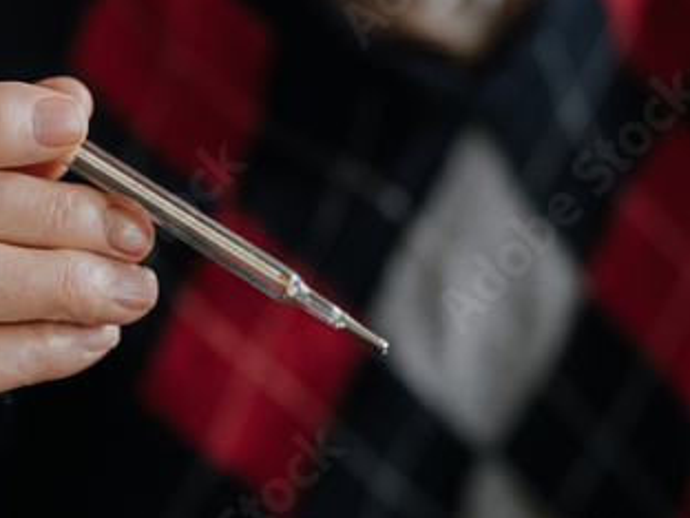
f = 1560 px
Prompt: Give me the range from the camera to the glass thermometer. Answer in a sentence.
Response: Along the camera's viewing axis, the glass thermometer is 377 mm out.

